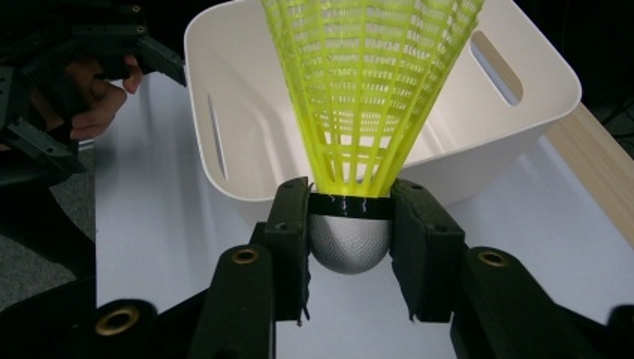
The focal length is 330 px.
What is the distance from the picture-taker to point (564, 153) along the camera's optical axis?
39.1cm

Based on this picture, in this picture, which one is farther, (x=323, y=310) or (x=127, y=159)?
(x=127, y=159)

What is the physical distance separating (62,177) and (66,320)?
287 mm

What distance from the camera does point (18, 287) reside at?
975 millimetres

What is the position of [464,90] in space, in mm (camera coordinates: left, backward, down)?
(-153, -335, -92)

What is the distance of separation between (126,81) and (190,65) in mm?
84

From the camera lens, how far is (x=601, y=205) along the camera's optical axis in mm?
362

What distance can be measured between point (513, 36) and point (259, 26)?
0.708 feet

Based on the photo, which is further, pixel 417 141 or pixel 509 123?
pixel 417 141

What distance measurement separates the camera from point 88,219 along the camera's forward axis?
1.026 metres

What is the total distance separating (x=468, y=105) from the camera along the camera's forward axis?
0.333 metres

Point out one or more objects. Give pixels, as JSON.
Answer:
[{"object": "yellow plastic shuttlecock", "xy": [370, 83]}]

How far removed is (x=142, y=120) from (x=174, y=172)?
0.089 meters

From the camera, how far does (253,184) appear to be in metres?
0.333

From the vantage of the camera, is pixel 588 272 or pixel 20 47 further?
pixel 588 272

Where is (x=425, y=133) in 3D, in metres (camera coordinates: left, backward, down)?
(-0.124, -0.369, -0.051)

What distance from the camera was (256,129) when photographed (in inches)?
14.66

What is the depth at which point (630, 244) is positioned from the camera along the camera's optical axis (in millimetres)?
333
